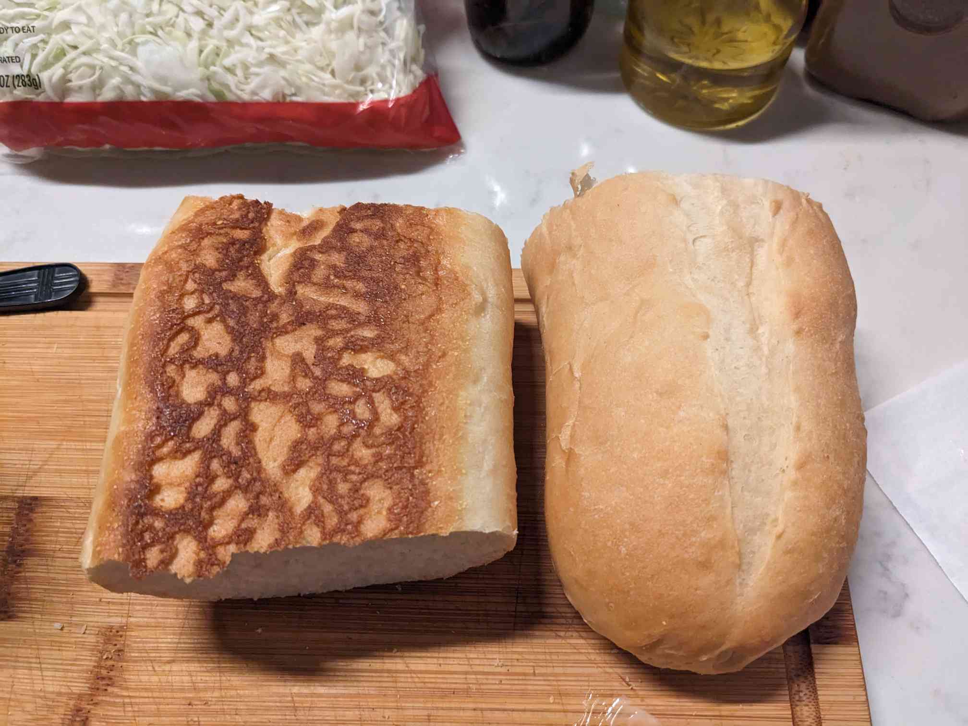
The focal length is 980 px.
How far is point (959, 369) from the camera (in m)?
0.390
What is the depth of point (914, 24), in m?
0.408
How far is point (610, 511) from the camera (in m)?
0.295
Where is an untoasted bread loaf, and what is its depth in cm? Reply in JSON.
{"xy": [696, 413], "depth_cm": 29.2}
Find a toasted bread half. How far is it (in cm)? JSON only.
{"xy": [310, 405], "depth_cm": 30.7}
